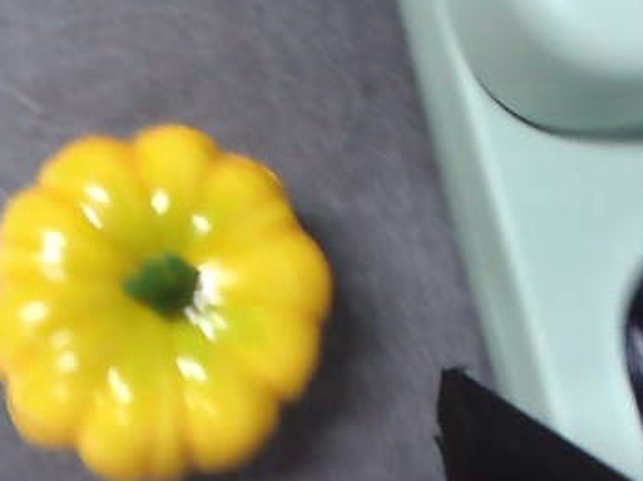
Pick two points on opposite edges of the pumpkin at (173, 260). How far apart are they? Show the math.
Real size: about 7.2 cm
Endpoints: (78, 452), (227, 153)
Size in pixels = sqrt((227 - 78)^2 + (452 - 153)^2) = 334 px
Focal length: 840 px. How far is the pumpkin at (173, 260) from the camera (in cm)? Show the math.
Depth = focal length * real size / size in pixels = 840 * 7.2 / 334 = 18.1 cm
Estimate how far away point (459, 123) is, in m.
0.196
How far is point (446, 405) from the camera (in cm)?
11.6
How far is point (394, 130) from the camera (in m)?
0.248
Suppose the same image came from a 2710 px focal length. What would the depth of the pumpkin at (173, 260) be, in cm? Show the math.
Depth = focal length * real size / size in pixels = 2710 * 7.2 / 334 = 58.4 cm
